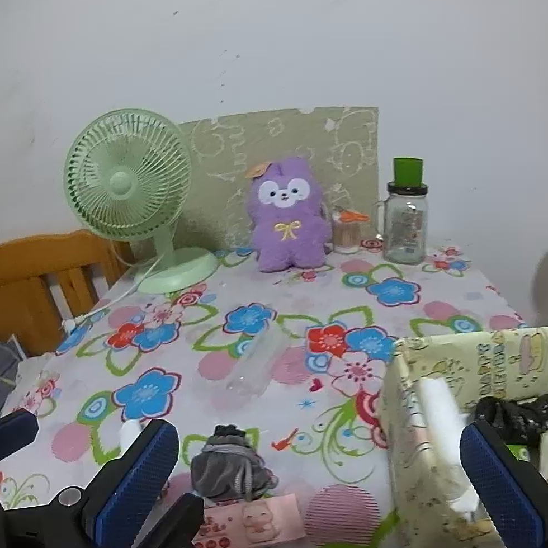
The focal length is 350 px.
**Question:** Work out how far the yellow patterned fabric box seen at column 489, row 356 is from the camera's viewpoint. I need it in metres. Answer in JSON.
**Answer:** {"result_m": 0.257}

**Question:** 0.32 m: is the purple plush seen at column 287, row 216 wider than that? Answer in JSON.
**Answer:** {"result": false}

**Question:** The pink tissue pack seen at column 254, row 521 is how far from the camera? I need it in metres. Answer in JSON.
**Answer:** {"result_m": 0.224}

